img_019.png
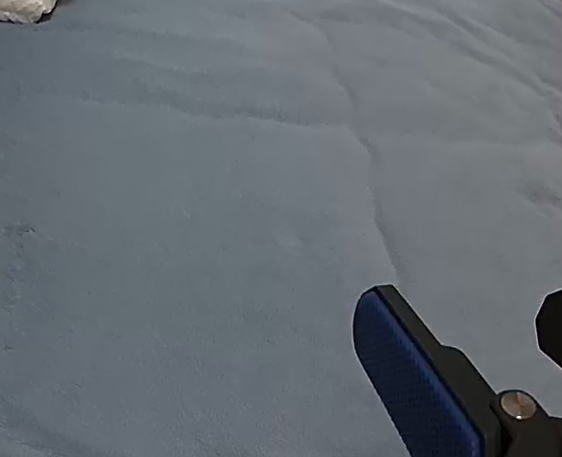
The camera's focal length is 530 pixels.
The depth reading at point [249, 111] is 48.3 cm.
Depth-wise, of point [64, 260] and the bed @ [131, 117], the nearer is point [64, 260].
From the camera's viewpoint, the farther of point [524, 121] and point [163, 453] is point [524, 121].
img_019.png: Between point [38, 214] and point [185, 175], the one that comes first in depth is point [38, 214].
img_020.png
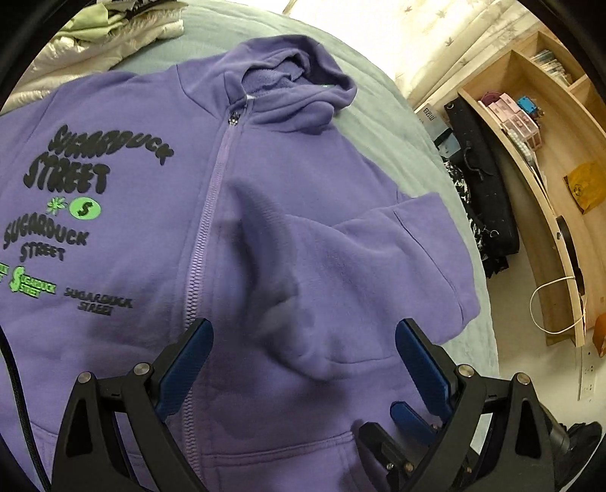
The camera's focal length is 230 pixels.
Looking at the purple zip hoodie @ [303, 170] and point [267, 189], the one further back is the purple zip hoodie @ [303, 170].
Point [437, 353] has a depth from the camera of 7.5 cm.
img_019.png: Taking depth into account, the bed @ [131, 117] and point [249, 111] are 11.2 cm apart.
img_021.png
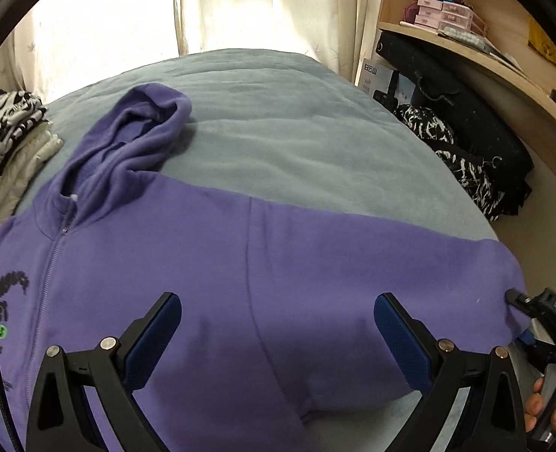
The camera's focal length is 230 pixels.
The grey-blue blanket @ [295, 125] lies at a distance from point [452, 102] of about 56.2 cm.
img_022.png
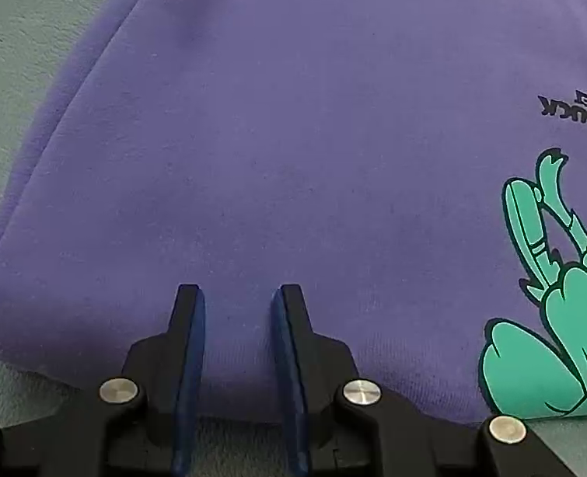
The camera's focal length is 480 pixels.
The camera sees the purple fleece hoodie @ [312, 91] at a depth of 14.9 cm.
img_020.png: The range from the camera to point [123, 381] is 5.3 cm.
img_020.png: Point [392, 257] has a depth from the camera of 18.8 cm.
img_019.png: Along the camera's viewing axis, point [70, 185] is 38.8 cm out.
